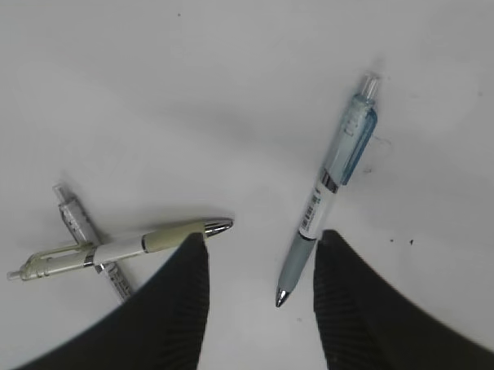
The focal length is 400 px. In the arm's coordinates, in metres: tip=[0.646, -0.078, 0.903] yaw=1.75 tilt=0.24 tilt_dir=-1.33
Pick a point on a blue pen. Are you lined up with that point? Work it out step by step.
Blue pen: at (359, 117)
Going straight down, the gripper lands at: (302, 123)
Gap right in the image ≈ 0.030 m
Gap up in the image ≈ 0.008 m
Image right, in the arm's axes = (cos(yaw), sin(yaw)) = (cos(1.75), sin(1.75)) = (-0.178, 0.984)
Image up, in the arm's axes = (-sin(yaw), cos(yaw)) = (-0.984, -0.178)
Move = gap right × image right + gap up × image up = 0.030 × (-0.178, 0.984) + 0.008 × (-0.984, -0.178) = (-0.013, 0.028) m
New position = tip + move = (0.646, -0.078) + (-0.013, 0.028) = (0.633, -0.050) m
Length of the move = √((-0.013)² + 0.028²) = 0.031 m
Lined up (within 0.02 m)? 0.031 ≥ 0.02, so no
